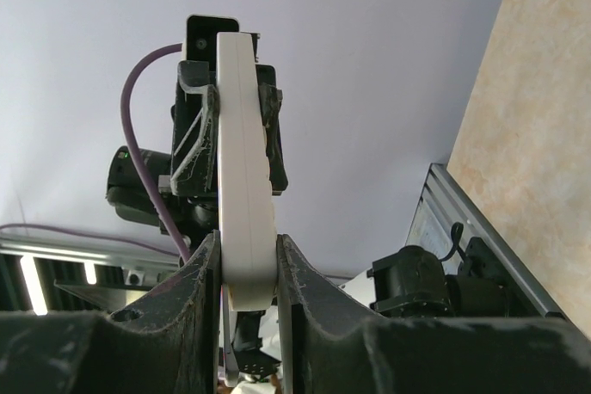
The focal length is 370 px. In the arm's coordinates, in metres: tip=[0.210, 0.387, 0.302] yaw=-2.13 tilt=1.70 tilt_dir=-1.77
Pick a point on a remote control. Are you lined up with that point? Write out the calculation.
Remote control: pixel (244, 179)
Where the gripper would land if lowered vertically: right of the image
Offset right in the image ≈ 0.020 m (measured in the arm's xy plane; from this camera angle, the point appears left of the landing spot)
Offset up in the image ≈ -0.012 m
Image right, in the arm's axes = (cos(yaw), sin(yaw)) = (cos(-2.13), sin(-2.13)) = (-0.531, -0.848)
Image up, in the arm's axes = (-sin(yaw), cos(yaw)) = (0.848, -0.531)
Move = offset right × image right + offset up × image up = 0.020 × (-0.531, -0.848) + (-0.012) × (0.848, -0.531) = (-0.021, -0.011) m
Target = tip + move = (0.210, 0.387) + (-0.021, -0.011) = (0.189, 0.376) m
Distance to move = √((-0.021)² + (-0.011)²) = 0.024 m
Lined up (within 0.02 m)? 0.024 ≥ 0.02, so no
